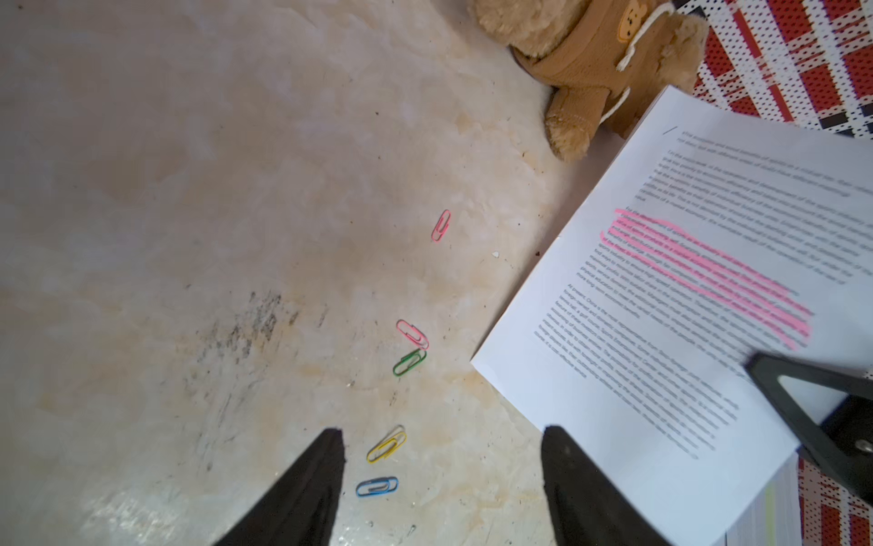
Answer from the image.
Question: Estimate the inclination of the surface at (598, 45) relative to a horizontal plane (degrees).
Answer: roughly 47 deg

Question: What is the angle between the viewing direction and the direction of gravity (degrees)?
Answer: roughly 29 deg

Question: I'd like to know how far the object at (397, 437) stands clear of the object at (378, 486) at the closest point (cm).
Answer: roughly 1.0cm

